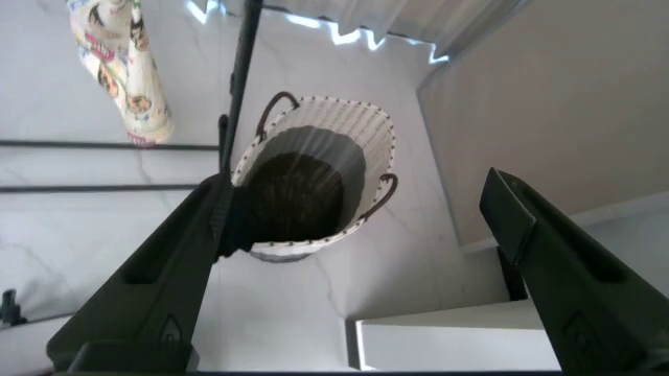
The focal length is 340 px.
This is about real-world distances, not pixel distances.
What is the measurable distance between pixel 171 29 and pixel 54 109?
48.5cm

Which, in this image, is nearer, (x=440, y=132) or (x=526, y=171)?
(x=526, y=171)

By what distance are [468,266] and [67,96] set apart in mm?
1580

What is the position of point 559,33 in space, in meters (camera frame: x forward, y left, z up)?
(1.085, -0.738, 0.505)

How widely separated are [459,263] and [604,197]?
22.82 inches

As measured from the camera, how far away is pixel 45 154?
98.1cm

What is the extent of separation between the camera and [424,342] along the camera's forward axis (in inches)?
31.93

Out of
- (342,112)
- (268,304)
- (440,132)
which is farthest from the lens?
(440,132)

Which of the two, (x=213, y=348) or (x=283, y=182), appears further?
(x=283, y=182)

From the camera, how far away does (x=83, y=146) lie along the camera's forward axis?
1.018m

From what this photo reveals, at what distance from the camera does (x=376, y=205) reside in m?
0.781

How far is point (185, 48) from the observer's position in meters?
1.247

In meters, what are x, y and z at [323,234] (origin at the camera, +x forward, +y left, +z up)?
(1.135, 0.030, -0.151)

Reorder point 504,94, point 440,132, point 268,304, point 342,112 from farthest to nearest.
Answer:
1. point 440,132
2. point 504,94
3. point 268,304
4. point 342,112

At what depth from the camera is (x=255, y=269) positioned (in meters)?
1.101

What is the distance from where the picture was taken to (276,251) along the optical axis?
0.741m

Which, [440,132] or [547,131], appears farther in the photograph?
[440,132]

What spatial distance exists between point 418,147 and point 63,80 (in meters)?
1.334

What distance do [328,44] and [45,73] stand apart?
3.404ft

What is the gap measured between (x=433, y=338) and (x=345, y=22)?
4.314 feet

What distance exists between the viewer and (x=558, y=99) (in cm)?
108.9

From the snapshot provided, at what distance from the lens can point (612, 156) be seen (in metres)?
0.963

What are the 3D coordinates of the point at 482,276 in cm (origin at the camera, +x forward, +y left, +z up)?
(143.2, -63.7, -37.0)
